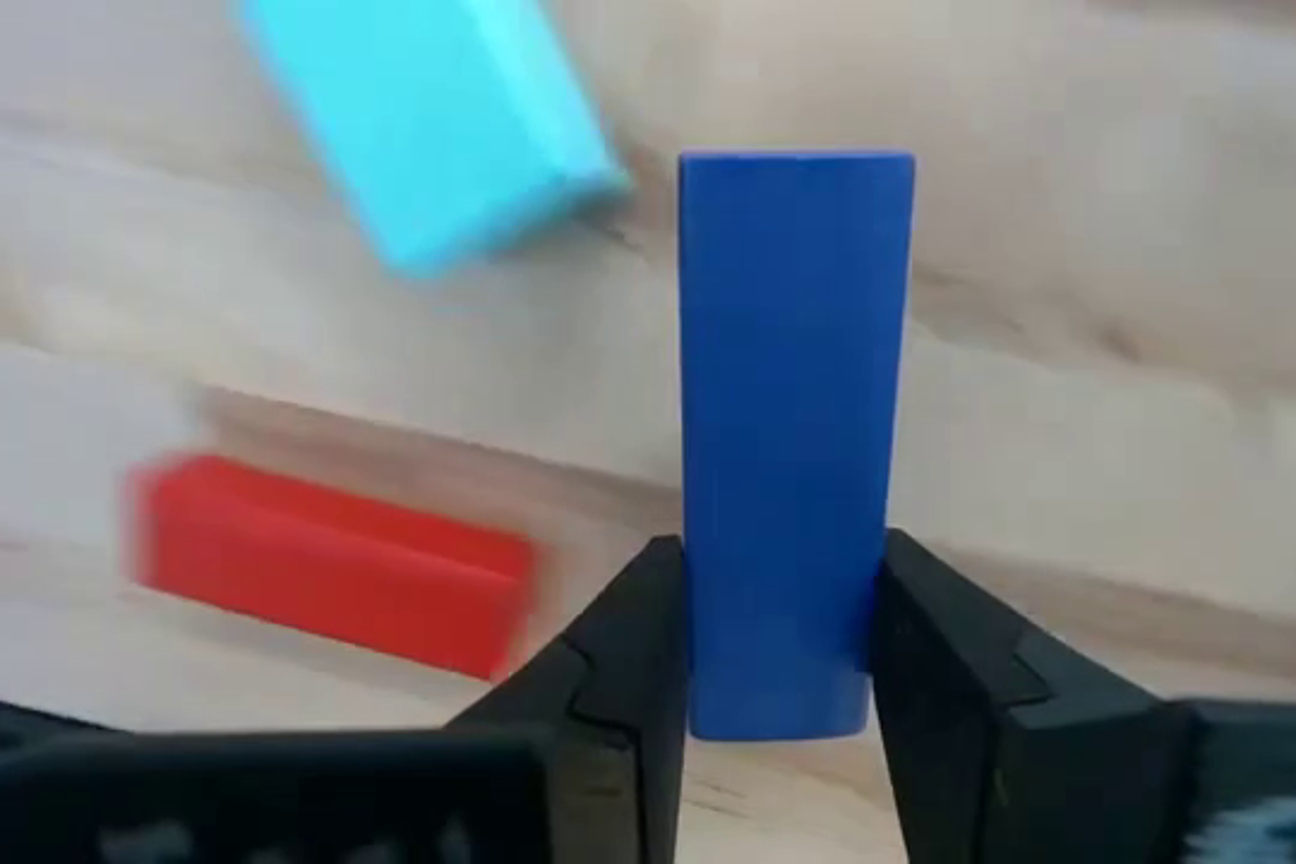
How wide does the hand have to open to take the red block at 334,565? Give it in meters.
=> 0.028 meters
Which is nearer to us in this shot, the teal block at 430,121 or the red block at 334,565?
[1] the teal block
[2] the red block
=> [1] the teal block
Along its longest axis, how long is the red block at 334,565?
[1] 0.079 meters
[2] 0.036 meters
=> [1] 0.079 meters
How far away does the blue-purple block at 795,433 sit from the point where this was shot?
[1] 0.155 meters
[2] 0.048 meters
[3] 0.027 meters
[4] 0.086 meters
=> [4] 0.086 meters
